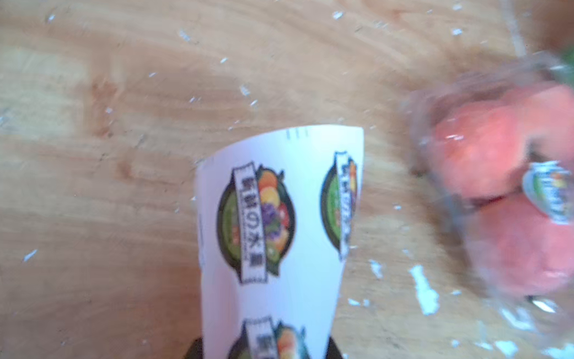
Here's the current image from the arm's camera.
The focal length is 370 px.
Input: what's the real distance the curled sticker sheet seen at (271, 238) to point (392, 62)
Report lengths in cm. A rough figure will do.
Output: Straight line: 17 cm.
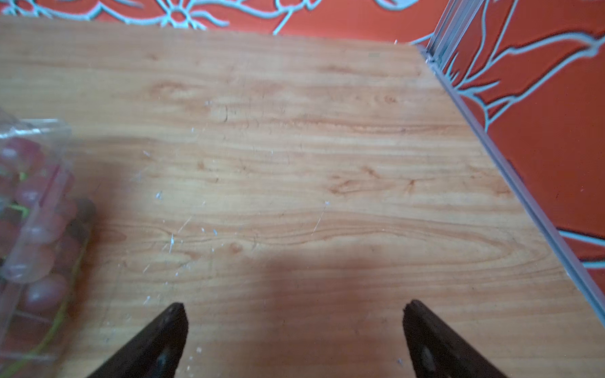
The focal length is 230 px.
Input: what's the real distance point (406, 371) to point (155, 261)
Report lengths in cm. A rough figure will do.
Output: Straight line: 18 cm.
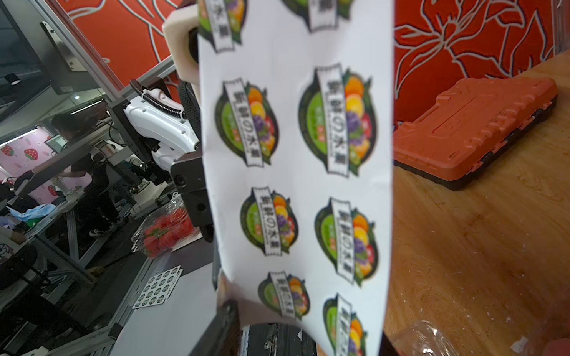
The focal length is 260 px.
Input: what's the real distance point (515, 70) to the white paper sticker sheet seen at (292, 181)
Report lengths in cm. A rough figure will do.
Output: Straight line: 87 cm.
